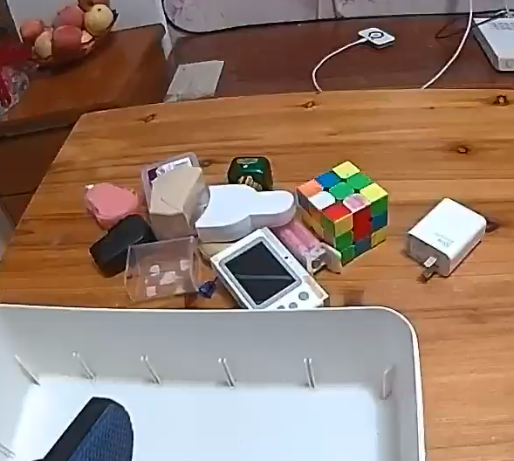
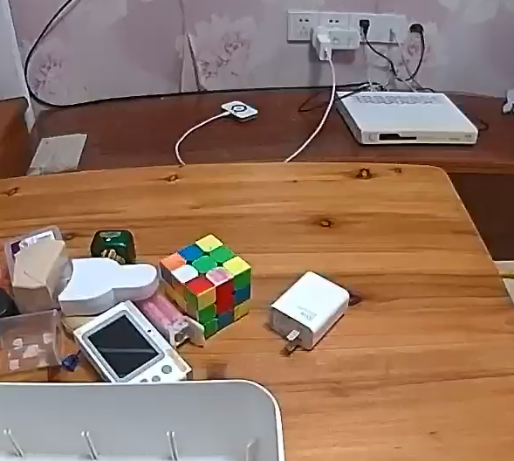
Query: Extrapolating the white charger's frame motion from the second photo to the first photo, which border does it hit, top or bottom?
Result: top
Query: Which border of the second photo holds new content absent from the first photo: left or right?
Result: right
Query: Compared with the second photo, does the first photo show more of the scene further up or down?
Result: down
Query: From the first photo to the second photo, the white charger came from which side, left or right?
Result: right
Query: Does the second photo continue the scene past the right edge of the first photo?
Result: yes
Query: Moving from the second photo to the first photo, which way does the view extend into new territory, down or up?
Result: down
